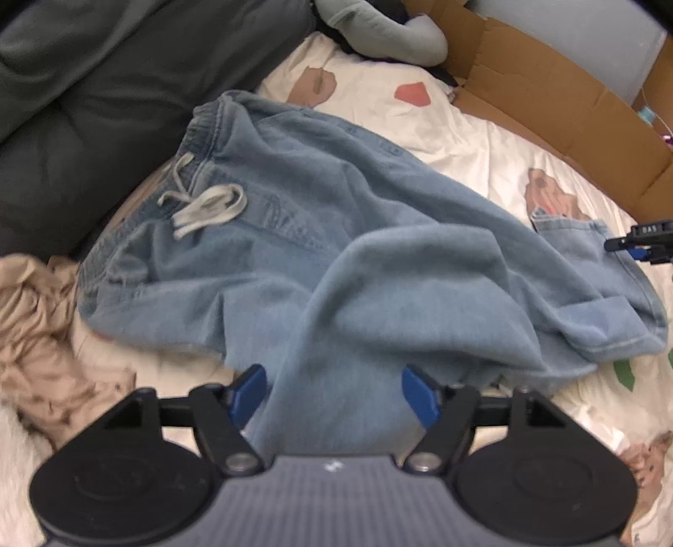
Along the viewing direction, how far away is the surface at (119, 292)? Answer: 0.256 metres.
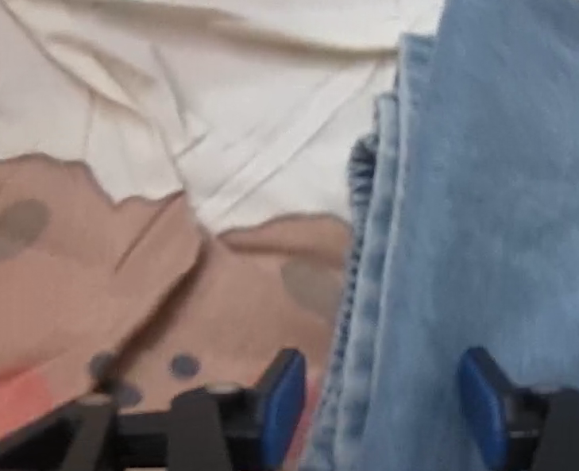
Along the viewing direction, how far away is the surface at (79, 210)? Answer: 0.226 metres.
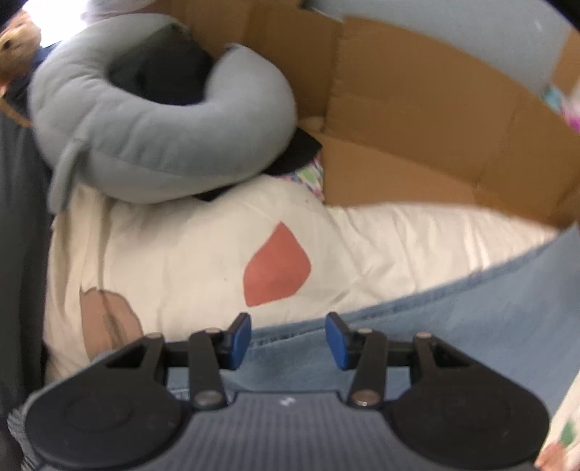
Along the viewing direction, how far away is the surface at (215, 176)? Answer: 0.218 metres.
